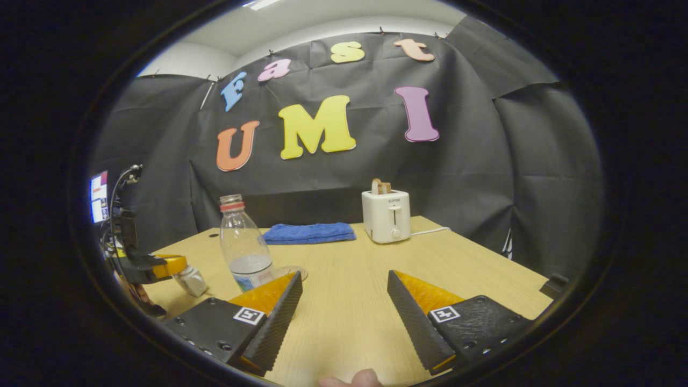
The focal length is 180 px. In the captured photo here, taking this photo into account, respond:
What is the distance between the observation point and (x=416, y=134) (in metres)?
0.665

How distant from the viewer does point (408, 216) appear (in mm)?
491

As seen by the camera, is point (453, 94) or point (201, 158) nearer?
point (453, 94)

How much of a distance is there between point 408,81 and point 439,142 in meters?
0.414

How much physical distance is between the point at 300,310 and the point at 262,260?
0.462ft

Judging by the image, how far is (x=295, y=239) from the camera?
0.568 meters

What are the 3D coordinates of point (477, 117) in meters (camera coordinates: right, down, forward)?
(0.652, -0.450, 0.575)

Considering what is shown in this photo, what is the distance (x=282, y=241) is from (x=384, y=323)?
0.475m

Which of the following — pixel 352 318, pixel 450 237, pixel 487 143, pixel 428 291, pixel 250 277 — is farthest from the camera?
pixel 487 143

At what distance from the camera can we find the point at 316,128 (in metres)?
0.721

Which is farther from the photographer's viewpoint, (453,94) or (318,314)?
(453,94)

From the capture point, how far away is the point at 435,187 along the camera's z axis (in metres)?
0.678

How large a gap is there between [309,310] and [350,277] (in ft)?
0.434

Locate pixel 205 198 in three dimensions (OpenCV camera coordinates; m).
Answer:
(-0.901, 0.002, 0.832)

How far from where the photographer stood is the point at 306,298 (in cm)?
26.6

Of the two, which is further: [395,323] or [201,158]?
[201,158]

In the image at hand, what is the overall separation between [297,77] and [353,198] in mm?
859

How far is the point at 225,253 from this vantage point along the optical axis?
0.550 ft

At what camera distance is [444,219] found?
671mm

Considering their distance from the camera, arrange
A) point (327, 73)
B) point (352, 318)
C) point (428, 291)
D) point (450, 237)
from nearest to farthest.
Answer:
point (428, 291)
point (352, 318)
point (450, 237)
point (327, 73)

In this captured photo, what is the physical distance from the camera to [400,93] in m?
0.665

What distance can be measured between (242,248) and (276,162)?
662 mm

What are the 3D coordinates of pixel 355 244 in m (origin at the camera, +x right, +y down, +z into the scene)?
(0.031, 0.167, 0.527)
